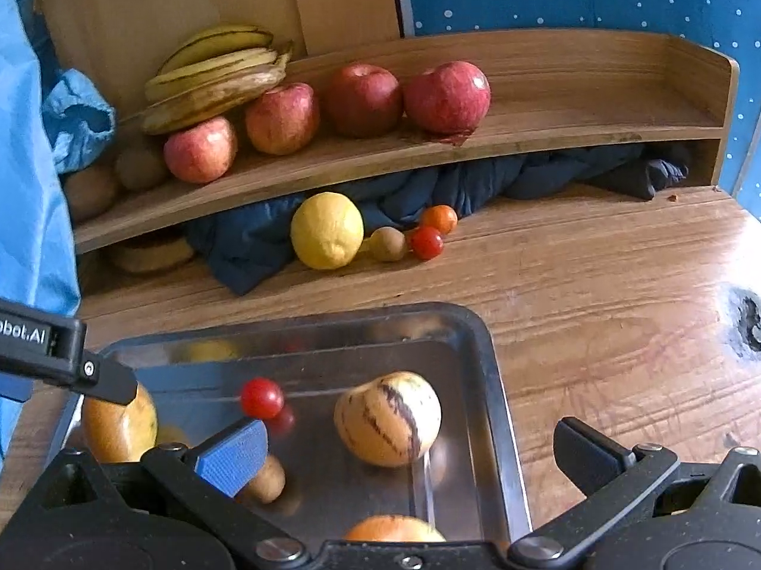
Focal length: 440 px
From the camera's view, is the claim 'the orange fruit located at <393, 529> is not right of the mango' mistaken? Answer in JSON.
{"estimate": "yes"}

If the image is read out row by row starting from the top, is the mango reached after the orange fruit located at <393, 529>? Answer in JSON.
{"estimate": "no"}

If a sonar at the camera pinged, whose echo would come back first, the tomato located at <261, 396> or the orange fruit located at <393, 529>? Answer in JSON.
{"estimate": "the orange fruit"}

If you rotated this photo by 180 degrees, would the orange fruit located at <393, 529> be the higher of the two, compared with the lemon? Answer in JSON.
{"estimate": "yes"}

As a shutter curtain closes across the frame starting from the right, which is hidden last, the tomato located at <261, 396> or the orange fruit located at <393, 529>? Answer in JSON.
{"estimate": "the tomato"}

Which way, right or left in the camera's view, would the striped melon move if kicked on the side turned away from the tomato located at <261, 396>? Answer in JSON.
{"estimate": "left"}

